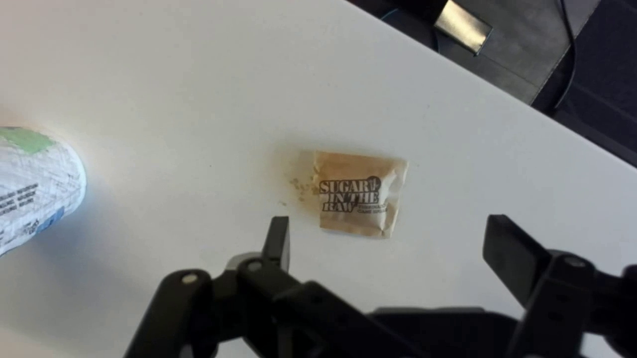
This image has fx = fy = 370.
Quick one: depth of the point at (145, 161)? Reply in plain English.
The depth at the point at (145, 161) is 22.4 centimetres.

Locate a brown pack and estimate the distance from the camera (cm). If something is missing from the image, reply 'can't see it'.
(359, 193), 20.9 centimetres

What is the distance between the camera and the point at (127, 232)? Reply in plain English.
Relative to the camera, the point at (127, 232) sits at a depth of 23.7 centimetres.

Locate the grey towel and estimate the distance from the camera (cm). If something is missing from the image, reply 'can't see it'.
can't see it

